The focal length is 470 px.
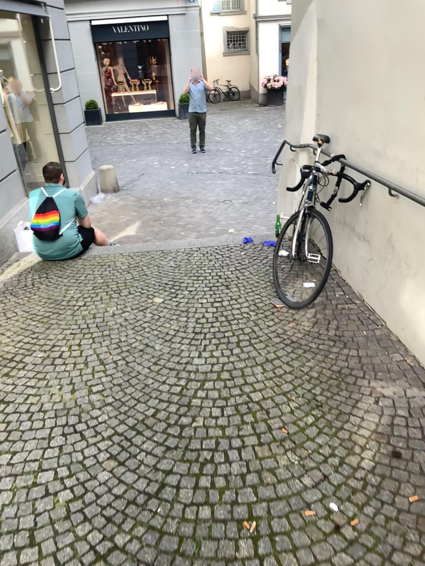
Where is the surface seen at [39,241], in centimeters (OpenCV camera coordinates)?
(-155, -32, 427)

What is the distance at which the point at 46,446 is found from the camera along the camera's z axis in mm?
2096

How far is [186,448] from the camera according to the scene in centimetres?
204

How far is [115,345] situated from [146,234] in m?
2.17

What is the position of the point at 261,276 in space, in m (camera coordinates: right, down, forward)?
(0.39, 0.00, 3.76)

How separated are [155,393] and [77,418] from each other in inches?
15.5

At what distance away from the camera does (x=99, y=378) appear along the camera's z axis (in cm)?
258

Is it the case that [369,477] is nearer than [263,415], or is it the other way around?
[369,477]

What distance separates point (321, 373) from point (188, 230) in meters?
2.79

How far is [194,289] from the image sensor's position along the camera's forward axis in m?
3.61

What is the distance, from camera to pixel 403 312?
8.54 ft

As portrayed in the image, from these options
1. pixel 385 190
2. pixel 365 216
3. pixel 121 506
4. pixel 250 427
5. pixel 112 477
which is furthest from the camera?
pixel 365 216

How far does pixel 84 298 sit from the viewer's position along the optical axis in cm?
357

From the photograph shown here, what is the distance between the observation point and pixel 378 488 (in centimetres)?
177

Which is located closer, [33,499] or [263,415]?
[33,499]

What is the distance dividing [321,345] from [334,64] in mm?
2048

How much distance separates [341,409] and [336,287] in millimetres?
1423

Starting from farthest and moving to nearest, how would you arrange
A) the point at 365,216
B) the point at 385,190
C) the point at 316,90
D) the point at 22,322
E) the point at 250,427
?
1. the point at 316,90
2. the point at 22,322
3. the point at 365,216
4. the point at 385,190
5. the point at 250,427

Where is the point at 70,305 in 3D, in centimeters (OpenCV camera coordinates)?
(-103, 21, 347)

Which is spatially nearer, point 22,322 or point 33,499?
point 33,499

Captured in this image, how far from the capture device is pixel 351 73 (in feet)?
10.0

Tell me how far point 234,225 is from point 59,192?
1778mm

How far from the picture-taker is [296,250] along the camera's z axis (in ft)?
12.6
